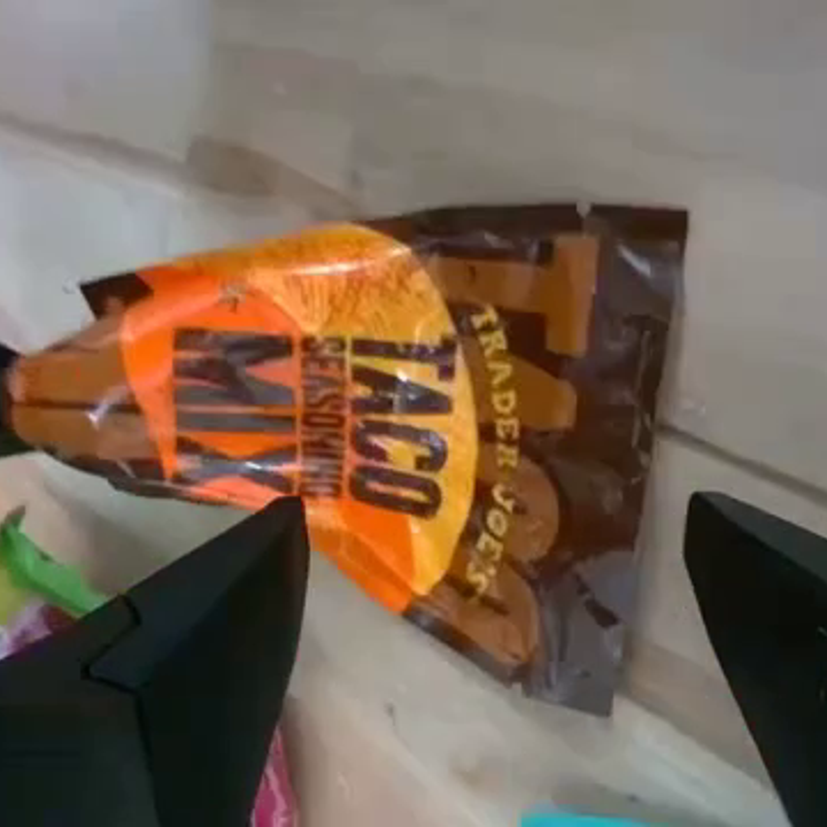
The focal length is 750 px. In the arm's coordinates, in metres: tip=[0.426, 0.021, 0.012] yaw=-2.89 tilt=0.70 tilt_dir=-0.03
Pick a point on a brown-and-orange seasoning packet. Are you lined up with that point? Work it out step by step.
Brown-and-orange seasoning packet: at (393, 368)
Spot straight below the gripper: (573, 510)
Gap right in the picture: about -0.032 m
Gap up in the picture: about 0.021 m
Picture right, in the arm's axes = (cos(yaw), sin(yaw)) = (cos(-2.89), sin(-2.89)) = (-0.969, -0.249)
Picture up, in the arm's axes = (-sin(yaw), cos(yaw)) = (0.249, -0.969)
Move = gap right * picture right + gap up * picture up = -0.032 * (-0.969, -0.249) + 0.021 * (0.249, -0.969) = (0.036, -0.012) m
New position = tip + move = (0.426, 0.021) + (0.036, -0.012) = (0.462, 0.009) m
Length of the move = sqrt(0.036^2 + (-0.012)^2) = 0.038 m
Lined up (within 0.02 m)? 0.038 >= 0.02, so no
